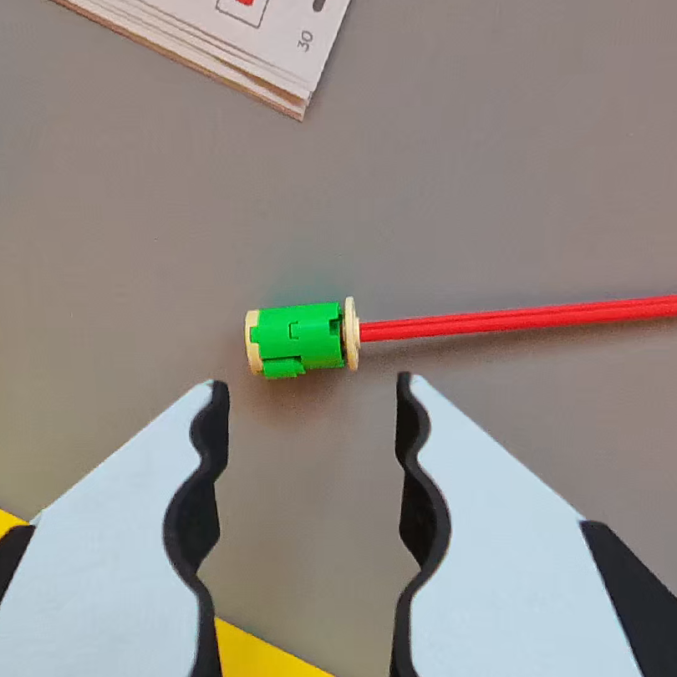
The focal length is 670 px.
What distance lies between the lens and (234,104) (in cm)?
16.7

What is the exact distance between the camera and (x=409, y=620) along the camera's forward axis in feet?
0.244

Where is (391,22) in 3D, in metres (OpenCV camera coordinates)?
(0.011, -0.065, 0.159)

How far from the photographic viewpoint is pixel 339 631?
7.93 inches

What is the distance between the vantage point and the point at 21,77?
0.566 feet

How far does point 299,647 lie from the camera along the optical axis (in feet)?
0.674

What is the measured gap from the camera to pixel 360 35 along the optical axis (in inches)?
6.31

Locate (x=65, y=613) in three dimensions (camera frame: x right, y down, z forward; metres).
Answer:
(-0.033, 0.033, 0.075)

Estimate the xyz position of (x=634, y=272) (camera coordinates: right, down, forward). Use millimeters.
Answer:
(69, -13, 164)

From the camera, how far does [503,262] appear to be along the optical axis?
167mm

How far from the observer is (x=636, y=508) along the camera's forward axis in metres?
0.178

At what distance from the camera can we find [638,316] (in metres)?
0.160
